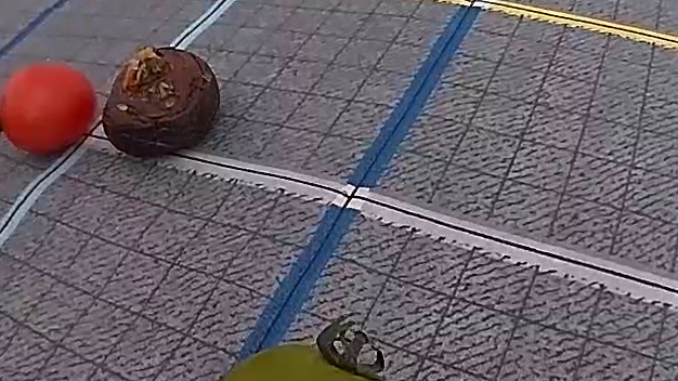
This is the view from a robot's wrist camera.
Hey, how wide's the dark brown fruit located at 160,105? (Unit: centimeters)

3.5 cm

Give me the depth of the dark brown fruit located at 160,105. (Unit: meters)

0.194 m

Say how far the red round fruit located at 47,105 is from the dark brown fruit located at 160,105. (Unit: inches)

1.7 in

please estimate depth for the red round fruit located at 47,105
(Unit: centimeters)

20.5 cm

